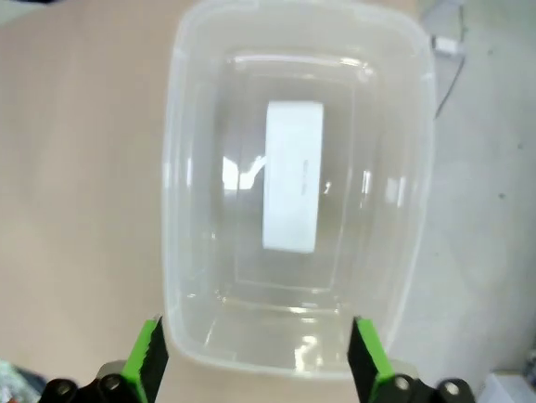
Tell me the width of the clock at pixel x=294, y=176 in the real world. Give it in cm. 4.7 cm or so.
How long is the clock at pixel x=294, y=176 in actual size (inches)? around 5.2 in
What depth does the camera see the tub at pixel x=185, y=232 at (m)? About 0.303 m from the camera.
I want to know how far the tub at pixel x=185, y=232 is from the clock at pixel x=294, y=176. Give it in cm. 10.8 cm or so.
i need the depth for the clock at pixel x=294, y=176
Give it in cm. I'd estimate 28.0 cm.
